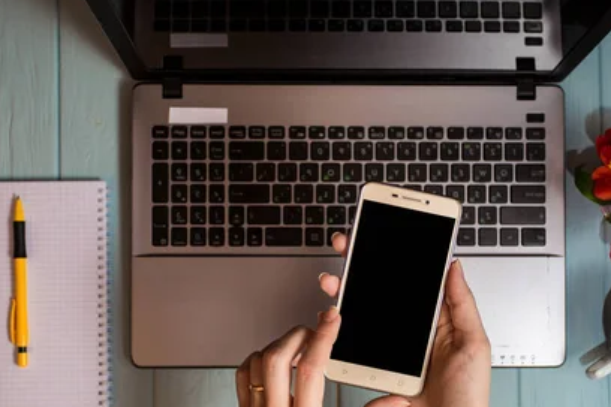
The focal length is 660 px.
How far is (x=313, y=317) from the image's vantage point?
2.52ft

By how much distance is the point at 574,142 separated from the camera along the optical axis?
81 centimetres

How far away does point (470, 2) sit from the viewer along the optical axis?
28.8 inches

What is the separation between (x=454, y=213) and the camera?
2.21ft

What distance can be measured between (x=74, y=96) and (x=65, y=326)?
29cm

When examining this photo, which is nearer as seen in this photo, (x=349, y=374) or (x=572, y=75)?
(x=349, y=374)

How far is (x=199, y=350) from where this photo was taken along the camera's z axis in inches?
30.3

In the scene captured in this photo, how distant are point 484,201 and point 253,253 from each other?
0.92ft

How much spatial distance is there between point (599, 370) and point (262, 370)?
0.42 meters

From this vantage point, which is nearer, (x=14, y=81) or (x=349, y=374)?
(x=349, y=374)

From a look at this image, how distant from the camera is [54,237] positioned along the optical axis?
81 centimetres

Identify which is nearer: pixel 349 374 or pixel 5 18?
pixel 349 374

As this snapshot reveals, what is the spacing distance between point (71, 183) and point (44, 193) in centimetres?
4

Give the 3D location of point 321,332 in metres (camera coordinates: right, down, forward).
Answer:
(0.01, 0.12, 0.61)

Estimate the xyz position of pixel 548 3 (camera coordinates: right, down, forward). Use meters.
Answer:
(0.27, -0.22, 0.72)

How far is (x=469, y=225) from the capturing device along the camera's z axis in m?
0.77

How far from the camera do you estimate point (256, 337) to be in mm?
768

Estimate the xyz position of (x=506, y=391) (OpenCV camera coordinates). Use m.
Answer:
(0.25, 0.23, 0.79)

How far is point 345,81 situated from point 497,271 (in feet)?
0.95

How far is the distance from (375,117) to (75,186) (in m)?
0.37

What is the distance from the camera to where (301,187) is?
78cm
